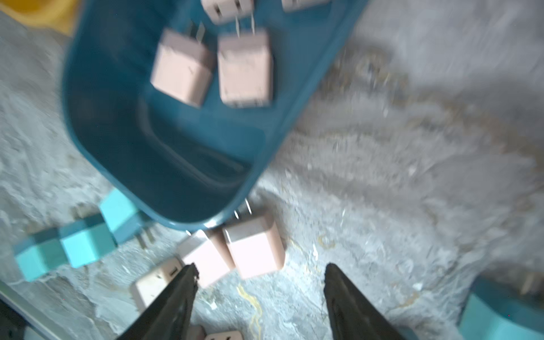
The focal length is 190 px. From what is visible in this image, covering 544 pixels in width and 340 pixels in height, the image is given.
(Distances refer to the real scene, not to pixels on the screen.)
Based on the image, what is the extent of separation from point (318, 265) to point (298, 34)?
194mm

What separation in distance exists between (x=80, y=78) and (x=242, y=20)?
0.469 feet

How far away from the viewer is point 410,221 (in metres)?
0.156

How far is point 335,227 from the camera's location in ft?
0.558

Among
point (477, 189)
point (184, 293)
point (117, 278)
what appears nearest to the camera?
point (184, 293)

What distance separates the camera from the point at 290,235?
180mm

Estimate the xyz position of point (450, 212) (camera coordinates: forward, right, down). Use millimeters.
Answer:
(149, 147, 33)

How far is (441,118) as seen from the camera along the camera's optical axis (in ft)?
0.485

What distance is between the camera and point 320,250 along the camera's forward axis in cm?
17.4

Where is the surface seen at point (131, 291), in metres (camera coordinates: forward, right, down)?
(0.200, -0.139, 0.121)

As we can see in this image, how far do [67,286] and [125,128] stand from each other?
23.3 cm

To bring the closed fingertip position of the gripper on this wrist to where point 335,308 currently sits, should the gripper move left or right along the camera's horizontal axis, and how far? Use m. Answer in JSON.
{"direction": "right", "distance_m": 0.031}

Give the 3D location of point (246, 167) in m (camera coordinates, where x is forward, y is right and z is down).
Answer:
(0.183, -0.016, -0.001)

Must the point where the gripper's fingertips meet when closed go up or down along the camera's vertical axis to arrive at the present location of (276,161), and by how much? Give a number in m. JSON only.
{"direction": "up", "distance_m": 0.057}

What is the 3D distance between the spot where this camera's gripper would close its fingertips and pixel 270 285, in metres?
0.108

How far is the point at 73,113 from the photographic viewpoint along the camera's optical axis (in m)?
0.149

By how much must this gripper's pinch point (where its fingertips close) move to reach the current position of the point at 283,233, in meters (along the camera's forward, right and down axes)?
(0.086, 0.018, 0.007)

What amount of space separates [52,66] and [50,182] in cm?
14.2

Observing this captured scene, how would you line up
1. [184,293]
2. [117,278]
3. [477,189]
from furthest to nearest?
[117,278] > [477,189] > [184,293]

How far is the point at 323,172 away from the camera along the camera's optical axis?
0.560ft

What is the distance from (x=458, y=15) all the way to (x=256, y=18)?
0.158m

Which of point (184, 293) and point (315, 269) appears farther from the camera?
point (315, 269)

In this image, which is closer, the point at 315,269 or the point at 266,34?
the point at 266,34

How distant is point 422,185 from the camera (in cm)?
15.3

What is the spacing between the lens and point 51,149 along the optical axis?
25.3cm

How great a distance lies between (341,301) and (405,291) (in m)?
0.128

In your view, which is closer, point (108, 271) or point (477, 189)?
point (477, 189)
